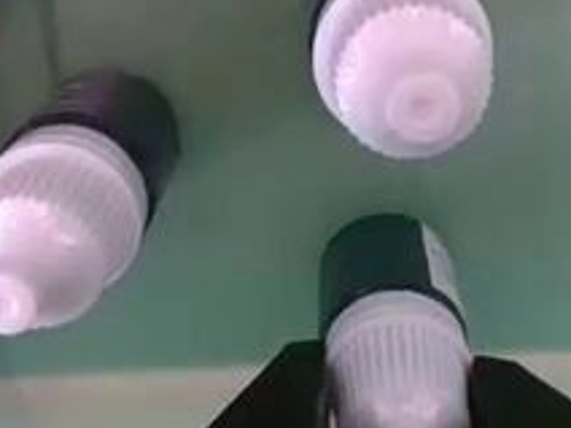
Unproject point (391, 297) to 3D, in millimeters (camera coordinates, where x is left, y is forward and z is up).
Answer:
(-13, 105, -10)

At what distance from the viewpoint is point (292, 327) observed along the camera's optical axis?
134 millimetres

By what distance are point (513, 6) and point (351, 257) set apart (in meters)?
0.040

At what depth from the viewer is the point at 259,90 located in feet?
0.395

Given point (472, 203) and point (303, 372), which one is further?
point (472, 203)

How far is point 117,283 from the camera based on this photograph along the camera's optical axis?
0.133 meters

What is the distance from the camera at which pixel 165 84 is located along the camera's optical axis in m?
0.121

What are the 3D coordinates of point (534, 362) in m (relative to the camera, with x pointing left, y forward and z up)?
(-0.039, 0.135, -0.023)

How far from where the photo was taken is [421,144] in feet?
0.252

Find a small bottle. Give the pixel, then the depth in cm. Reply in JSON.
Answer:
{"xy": [391, 292], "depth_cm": 10.7}

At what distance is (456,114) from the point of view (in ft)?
0.247

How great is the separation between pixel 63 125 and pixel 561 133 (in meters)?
0.068

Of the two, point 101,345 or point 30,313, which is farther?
point 101,345

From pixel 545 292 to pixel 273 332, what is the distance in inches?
1.65

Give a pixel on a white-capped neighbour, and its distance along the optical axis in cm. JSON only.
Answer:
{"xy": [399, 55], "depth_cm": 7.4}

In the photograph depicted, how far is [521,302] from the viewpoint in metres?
0.132

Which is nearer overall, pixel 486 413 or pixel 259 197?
pixel 486 413

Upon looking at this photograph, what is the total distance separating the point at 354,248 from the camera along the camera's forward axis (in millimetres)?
121
